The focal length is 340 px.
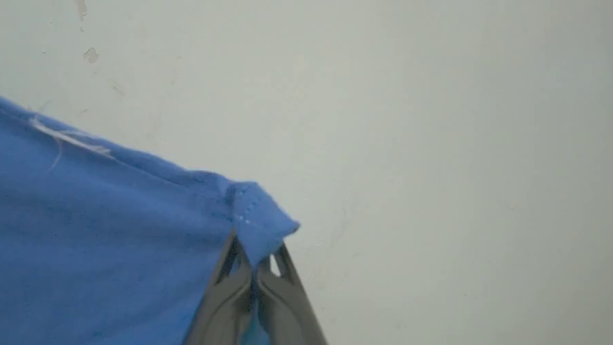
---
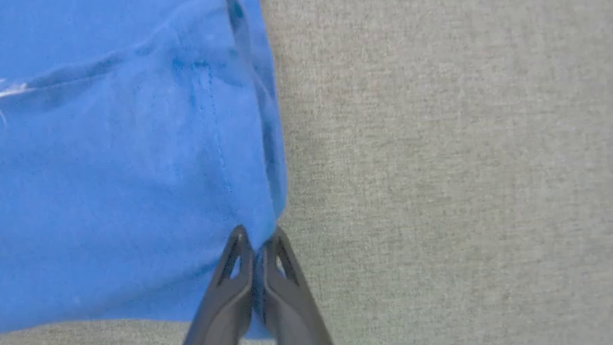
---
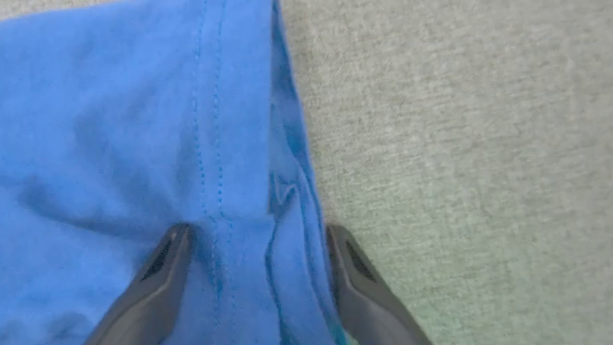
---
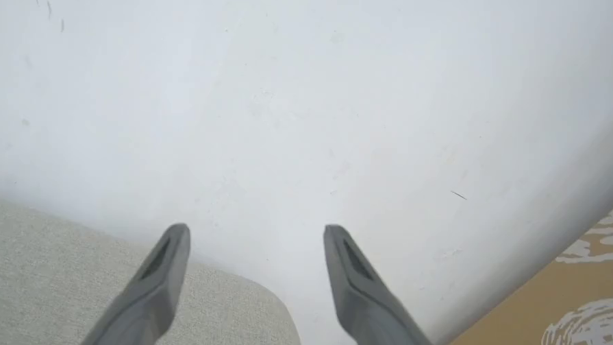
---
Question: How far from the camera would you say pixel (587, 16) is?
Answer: It's 48.4 centimetres away.

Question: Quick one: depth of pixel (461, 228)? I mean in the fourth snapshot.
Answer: That's 65.0 centimetres.

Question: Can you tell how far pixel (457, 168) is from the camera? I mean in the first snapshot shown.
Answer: I'd estimate 38.1 centimetres.

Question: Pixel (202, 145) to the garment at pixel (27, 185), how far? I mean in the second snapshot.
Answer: About 7.1 centimetres, straight-line.

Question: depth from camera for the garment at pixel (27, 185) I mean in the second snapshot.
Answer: Somewhere near 11.5 centimetres.

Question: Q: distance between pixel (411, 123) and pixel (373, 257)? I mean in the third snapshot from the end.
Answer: 5.4 centimetres

